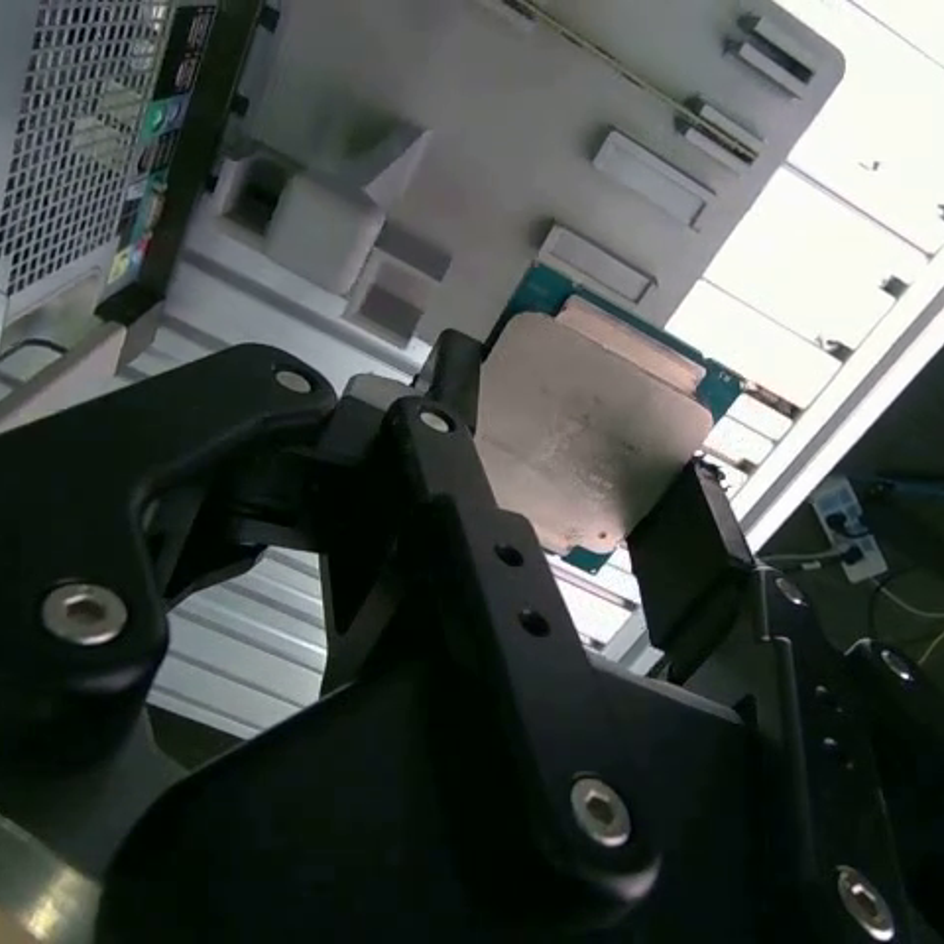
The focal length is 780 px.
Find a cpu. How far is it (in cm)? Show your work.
Pixel: (590, 423)
Edges: (482, 377), (669, 482)
Apparent size = √((669 − 482)² + (482 − 377)²) = 214 px
Physical size ≈ 4.1 cm
Distance from the camera = focal length × physical size / apparent size = 780 × 4.1 / 214 = 14.9 cm
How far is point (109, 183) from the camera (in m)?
0.300
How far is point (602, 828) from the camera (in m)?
0.060
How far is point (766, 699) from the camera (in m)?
0.092
